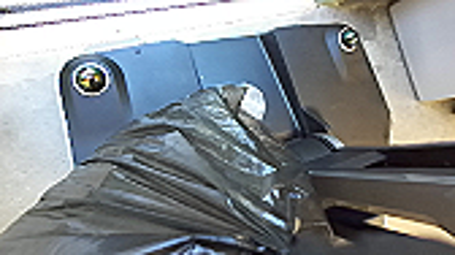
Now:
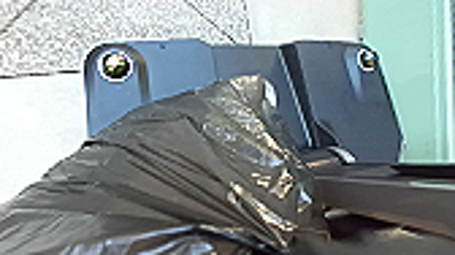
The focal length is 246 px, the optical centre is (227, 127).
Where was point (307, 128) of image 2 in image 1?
[293, 114]
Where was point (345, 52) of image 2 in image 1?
[325, 35]
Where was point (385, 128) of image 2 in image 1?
[372, 107]
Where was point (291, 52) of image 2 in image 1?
[271, 41]
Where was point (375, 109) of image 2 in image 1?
[360, 89]
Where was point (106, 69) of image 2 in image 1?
[82, 83]
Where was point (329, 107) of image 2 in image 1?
[314, 92]
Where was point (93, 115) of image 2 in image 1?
[75, 132]
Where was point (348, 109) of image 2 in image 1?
[333, 93]
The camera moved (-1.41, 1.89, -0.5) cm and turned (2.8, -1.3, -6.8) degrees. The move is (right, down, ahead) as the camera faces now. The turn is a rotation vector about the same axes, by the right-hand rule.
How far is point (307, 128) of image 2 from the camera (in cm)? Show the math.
Same point in image 1: (293, 114)
Lens distortion: small
With the camera's turn undone = (293, 114) rotated by (-2.8, 1.3, 6.8) degrees = (299, 134)
Disparity in x = 299 - 307 = -8 px, too small to triangulate
Estimated depth: about 51.9 cm
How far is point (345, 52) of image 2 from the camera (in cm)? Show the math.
Same point in image 1: (325, 35)
Lens distortion: small
With the camera's turn undone = (325, 35) rotated by (-2.8, 1.3, 6.8) degrees = (339, 60)
Disparity in y = 60 - 52 = 8 px, too small to triangulate
Estimated depth: about 56.8 cm
